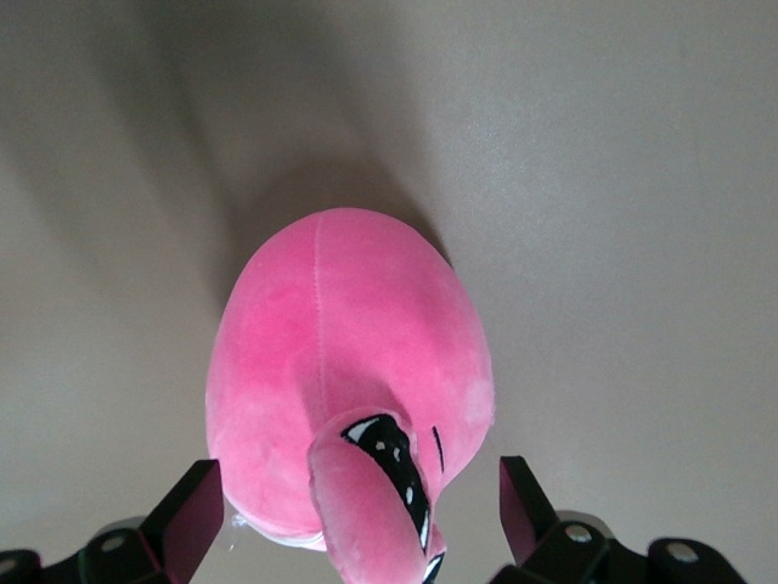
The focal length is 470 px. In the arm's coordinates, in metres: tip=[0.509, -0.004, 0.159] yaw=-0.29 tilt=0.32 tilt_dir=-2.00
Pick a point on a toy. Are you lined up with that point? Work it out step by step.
Toy: at (349, 396)
Going straight down, the gripper lands at: (361, 465)
Offset right in the image: about -0.006 m
Offset up in the image: about 0.012 m
Image right, in the arm's axes = (cos(yaw), sin(yaw)) = (cos(-0.29), sin(-0.29)) = (0.958, -0.286)
Image up, in the arm's axes = (-sin(yaw), cos(yaw)) = (0.286, 0.958)
Move = offset right * image right + offset up * image up = -0.006 * (0.958, -0.286) + 0.012 * (0.286, 0.958) = (-0.002, 0.013) m
Target = tip + move = (0.509, -0.004) + (-0.002, 0.013) = (0.507, 0.009) m
Distance to move = sqrt((-0.002)^2 + 0.013^2) = 0.013 m
Lined up (within 0.02 m)? 0.013 < 0.02, so yes
